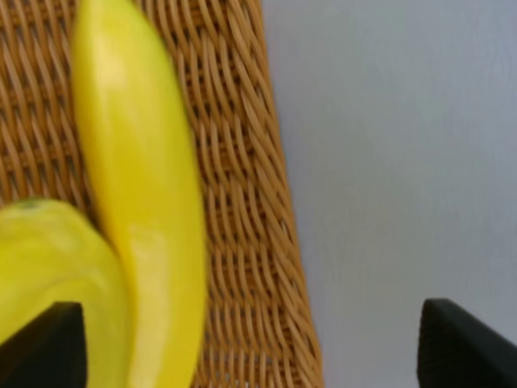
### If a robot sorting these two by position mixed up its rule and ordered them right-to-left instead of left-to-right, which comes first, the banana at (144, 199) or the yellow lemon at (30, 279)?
The banana

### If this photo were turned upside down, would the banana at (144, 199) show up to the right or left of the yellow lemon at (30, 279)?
Left

